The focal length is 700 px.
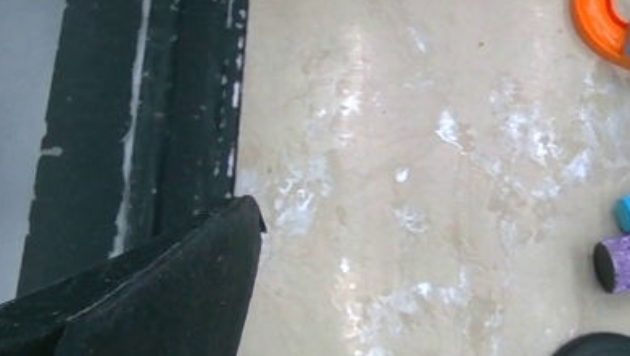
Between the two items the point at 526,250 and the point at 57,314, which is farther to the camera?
the point at 526,250

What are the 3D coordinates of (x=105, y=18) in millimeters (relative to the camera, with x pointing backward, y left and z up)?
(-479, 131, 103)

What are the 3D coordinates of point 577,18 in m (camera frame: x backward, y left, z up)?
(-0.502, -0.199, 0.122)

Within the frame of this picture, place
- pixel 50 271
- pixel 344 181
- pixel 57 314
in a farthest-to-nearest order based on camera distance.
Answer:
pixel 344 181 > pixel 50 271 > pixel 57 314

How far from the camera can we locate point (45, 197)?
1.487 ft

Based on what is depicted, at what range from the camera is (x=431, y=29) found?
1.647 feet

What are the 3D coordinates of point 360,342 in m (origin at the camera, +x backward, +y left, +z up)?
(-0.453, -0.030, -0.103)

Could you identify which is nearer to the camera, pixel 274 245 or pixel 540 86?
pixel 274 245

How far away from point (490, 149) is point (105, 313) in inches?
16.49

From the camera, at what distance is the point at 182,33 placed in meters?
0.484

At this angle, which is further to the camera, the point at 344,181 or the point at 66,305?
the point at 344,181

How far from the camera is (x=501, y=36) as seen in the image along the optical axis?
0.505 metres

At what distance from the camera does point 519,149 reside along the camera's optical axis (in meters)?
0.487

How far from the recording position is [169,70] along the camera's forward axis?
1.571 ft

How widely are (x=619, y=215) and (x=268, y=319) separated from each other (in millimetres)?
249

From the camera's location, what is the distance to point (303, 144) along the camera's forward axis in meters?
0.478

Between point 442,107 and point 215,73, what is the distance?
6.10 inches

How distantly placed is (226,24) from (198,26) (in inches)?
0.69

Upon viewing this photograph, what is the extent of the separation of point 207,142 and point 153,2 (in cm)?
10.2

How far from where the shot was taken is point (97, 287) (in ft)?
0.344

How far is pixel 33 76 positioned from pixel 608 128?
389mm

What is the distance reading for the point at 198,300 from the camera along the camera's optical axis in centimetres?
12.4

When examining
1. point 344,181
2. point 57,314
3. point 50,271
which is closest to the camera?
point 57,314
